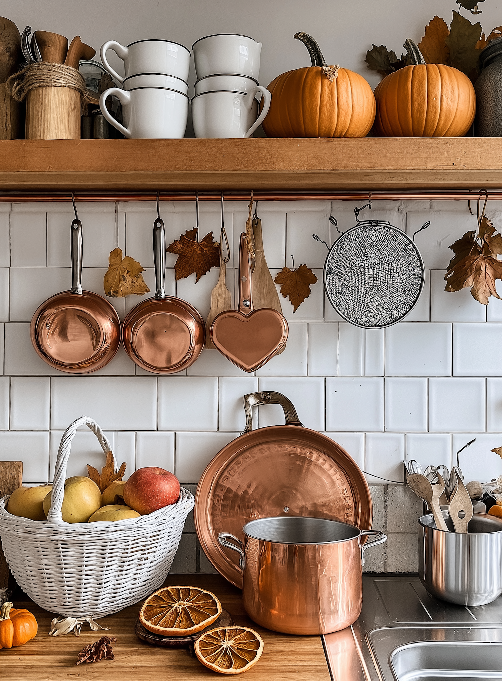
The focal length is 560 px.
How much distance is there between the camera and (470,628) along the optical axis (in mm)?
977

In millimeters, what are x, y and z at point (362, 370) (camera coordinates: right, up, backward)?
(241, -66, -1215)

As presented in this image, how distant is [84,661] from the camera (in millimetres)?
852

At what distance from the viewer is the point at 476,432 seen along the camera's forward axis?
121 cm

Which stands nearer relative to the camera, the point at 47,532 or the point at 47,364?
the point at 47,532

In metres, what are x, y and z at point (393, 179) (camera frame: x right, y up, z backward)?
(0.27, 0.31, -1.07)

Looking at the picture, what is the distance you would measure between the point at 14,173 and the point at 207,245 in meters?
0.40

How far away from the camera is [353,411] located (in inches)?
47.8

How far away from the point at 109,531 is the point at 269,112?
79 centimetres

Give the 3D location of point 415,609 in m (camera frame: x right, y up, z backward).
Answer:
(0.31, -0.50, -1.05)

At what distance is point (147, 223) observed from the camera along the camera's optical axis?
47.8 inches

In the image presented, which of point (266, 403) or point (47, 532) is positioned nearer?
point (47, 532)

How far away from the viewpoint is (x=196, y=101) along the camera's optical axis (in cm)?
101

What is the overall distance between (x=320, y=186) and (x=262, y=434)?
532 mm

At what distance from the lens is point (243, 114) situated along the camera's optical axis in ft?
3.30

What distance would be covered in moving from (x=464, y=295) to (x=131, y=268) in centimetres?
72

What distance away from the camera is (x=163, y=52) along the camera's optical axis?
3.21 feet

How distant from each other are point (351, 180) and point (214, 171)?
0.92 feet

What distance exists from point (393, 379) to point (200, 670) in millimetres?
674

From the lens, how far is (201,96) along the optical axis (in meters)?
1.00

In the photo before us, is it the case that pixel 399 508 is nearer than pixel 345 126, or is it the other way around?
pixel 345 126
